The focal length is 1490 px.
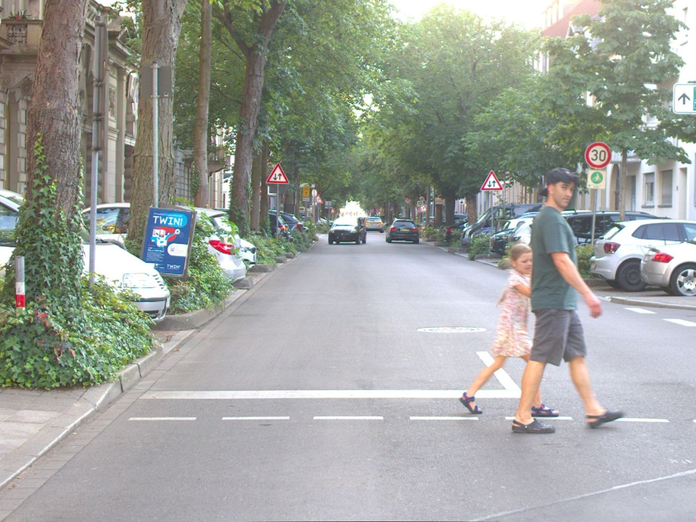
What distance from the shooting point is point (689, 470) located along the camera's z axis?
891cm

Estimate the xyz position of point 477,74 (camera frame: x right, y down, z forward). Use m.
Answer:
(5.94, -8.48, 68.11)

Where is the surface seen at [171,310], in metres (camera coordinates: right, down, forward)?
(-1.98, 0.56, 16.71)

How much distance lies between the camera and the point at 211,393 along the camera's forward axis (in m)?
12.4

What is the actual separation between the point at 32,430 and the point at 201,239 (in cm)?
976

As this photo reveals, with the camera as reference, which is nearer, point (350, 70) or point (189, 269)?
point (189, 269)

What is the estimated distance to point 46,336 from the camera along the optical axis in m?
11.9

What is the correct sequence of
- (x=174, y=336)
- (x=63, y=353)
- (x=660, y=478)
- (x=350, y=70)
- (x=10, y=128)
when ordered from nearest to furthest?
(x=660, y=478) < (x=63, y=353) < (x=174, y=336) < (x=10, y=128) < (x=350, y=70)

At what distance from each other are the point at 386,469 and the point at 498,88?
58837 mm

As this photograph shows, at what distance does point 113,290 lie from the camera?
47.8ft

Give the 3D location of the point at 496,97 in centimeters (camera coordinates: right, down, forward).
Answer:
(662, -723, 6623)

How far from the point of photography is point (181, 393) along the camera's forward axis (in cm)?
1243

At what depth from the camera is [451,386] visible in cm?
1274

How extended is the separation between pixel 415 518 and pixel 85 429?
3.72 metres

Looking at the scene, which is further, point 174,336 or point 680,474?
point 174,336

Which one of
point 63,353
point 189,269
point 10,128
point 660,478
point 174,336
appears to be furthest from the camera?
point 10,128

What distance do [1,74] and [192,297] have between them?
1695 cm

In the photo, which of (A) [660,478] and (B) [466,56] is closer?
(A) [660,478]

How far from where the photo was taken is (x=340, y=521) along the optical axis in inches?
289

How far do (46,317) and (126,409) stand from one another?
1038 mm

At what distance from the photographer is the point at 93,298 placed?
13.4 m

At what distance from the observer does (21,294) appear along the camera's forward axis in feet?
42.8

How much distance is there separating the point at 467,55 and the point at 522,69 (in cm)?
343
